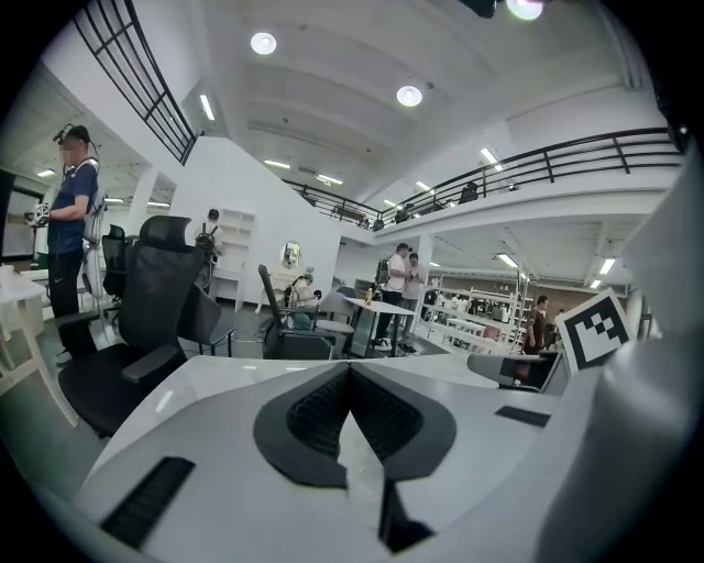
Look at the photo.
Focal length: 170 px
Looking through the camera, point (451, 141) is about 9.6 feet away.
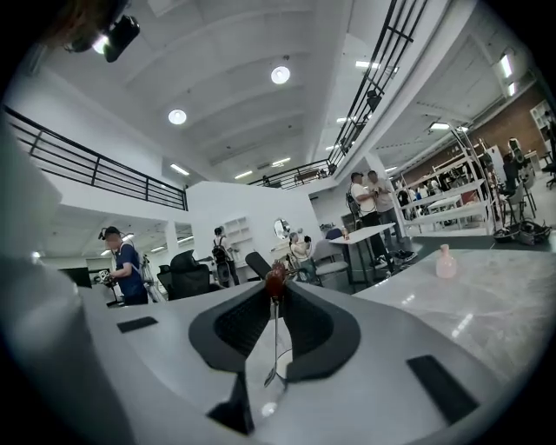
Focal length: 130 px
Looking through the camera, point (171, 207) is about 10.6 feet away.
